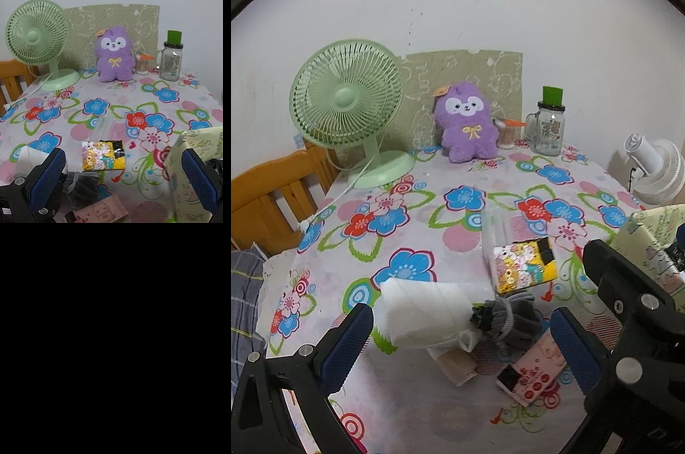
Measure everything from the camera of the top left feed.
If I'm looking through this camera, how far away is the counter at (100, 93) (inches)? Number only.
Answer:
18.6
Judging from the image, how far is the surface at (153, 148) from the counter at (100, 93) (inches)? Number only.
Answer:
10.2
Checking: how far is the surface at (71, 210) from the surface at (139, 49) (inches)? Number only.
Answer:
24.0
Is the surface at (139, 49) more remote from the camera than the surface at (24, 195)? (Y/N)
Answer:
Y
